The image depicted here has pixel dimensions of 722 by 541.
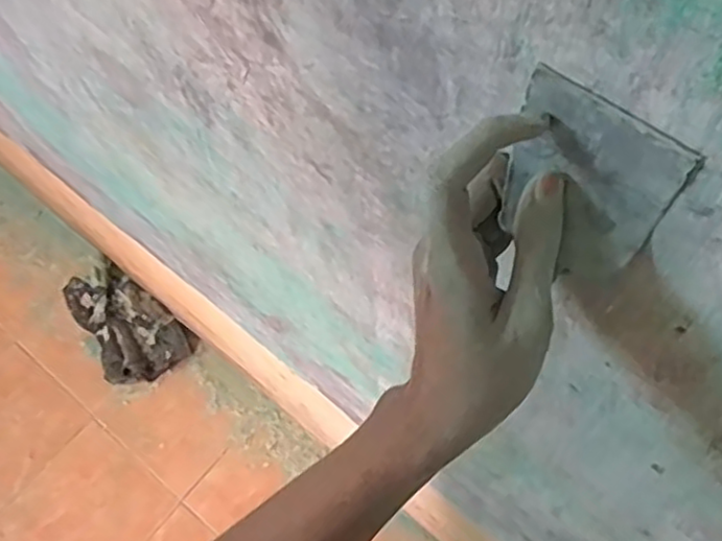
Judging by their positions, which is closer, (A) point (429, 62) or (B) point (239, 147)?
(A) point (429, 62)

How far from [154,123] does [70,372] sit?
1204 mm

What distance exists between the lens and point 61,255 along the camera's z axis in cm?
191.4

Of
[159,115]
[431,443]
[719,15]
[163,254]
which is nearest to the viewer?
[719,15]

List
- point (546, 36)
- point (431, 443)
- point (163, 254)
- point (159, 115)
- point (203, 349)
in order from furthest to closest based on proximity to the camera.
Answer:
point (203, 349) → point (163, 254) → point (159, 115) → point (431, 443) → point (546, 36)

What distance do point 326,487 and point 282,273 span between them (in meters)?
0.434

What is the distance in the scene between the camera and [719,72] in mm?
224

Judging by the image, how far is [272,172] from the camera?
570 mm

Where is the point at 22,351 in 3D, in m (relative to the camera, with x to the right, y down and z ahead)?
(-0.811, 0.194, 1.746)

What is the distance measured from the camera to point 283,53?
41.0cm

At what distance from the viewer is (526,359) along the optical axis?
32.5cm

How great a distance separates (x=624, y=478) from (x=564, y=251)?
0.921 feet

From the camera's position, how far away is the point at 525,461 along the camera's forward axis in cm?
68.7

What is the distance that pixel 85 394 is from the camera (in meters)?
1.701

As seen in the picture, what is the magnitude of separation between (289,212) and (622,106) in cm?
38.6

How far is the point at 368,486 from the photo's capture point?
0.356 meters

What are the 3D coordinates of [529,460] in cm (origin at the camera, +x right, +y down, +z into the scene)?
(15.7, 17.7, 67.7)

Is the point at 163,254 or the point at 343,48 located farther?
the point at 163,254

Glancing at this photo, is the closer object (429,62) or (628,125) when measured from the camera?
(628,125)

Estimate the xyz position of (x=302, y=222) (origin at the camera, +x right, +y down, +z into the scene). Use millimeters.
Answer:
(-49, -40, 612)

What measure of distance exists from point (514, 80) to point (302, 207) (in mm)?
313

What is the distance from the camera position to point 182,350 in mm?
1727

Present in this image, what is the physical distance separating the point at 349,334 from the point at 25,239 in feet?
4.791
